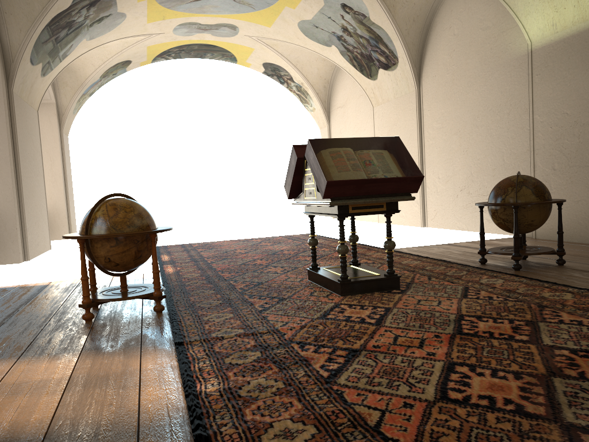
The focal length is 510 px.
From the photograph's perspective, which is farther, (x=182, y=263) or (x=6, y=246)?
(x=6, y=246)

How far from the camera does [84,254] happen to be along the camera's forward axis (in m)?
5.76

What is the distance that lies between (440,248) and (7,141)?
10.2 meters

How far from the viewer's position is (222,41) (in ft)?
66.8

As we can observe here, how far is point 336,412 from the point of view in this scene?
299cm

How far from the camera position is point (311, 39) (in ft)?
59.1

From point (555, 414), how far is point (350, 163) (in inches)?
151

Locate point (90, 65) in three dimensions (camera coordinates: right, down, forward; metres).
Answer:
(-7.62, -6.17, 18.99)

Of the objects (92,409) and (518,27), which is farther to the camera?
(518,27)

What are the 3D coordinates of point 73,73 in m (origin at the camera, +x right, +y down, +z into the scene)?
(-8.26, -5.89, 19.04)

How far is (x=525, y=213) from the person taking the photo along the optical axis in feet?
24.4

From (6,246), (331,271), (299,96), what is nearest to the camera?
(331,271)

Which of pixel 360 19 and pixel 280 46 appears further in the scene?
pixel 280 46

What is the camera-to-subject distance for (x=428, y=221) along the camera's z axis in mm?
15545

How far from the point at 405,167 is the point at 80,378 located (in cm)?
423

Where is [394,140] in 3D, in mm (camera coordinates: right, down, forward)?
(1286, -1173, 6570)

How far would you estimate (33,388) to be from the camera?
3.78 meters

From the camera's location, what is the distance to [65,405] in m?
3.41

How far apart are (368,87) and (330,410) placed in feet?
53.8

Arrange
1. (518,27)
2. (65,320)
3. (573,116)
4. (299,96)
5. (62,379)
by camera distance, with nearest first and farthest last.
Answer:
(62,379) → (65,320) → (573,116) → (518,27) → (299,96)

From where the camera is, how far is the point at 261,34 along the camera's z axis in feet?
62.4

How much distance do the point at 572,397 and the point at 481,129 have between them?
35.6 ft

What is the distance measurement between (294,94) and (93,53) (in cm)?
907
